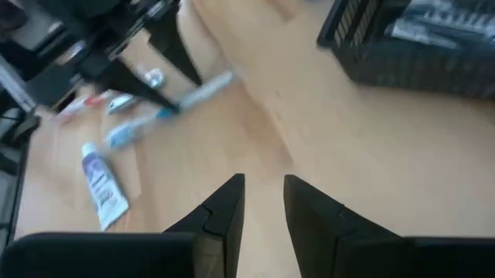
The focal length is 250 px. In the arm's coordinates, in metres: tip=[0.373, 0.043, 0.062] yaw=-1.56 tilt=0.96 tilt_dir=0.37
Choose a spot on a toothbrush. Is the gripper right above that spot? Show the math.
Toothbrush: pixel (128, 132)
Going straight down, the gripper lands at: (310, 217)
Gap right in the picture ≈ -0.187 m
Gap up in the picture ≈ 0.108 m
Picture right, in the arm's axes = (cos(yaw), sin(yaw)) = (cos(-1.56), sin(-1.56)) = (0.011, -1.000)
Picture up, in the arm's axes = (-sin(yaw), cos(yaw)) = (1.000, 0.011)
Move = gap right · picture right + gap up · picture up = -0.187 · (0.011, -1.000) + 0.108 · (1.000, 0.011) = (0.106, 0.188) m
Target = tip + move = (0.373, 0.043) + (0.106, 0.188) = (0.479, 0.231) m
Length of the move = √(0.106² + 0.188²) = 0.216 m
Lined up (within 0.02 m)? 0.216 ≥ 0.02, so no
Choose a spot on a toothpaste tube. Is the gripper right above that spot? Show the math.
Toothpaste tube: pixel (110, 201)
Going straight down, the gripper lands at: (310, 217)
Gap right in the picture ≈ -0.189 m
Gap up in the picture ≈ 0.030 m
Picture right, in the arm's axes = (cos(yaw), sin(yaw)) = (cos(-1.56), sin(-1.56)) = (0.011, -1.000)
Picture up, in the arm's axes = (-sin(yaw), cos(yaw)) = (1.000, 0.011)
Move = gap right · picture right + gap up · picture up = -0.189 · (0.011, -1.000) + 0.030 · (1.000, 0.011) = (0.028, 0.189) m
Target = tip + move = (0.373, 0.043) + (0.028, 0.189) = (0.401, 0.232) m
Length of the move = √(0.028² + 0.189²) = 0.191 m
Lined up (within 0.02 m)? 0.191 ≥ 0.02, so no
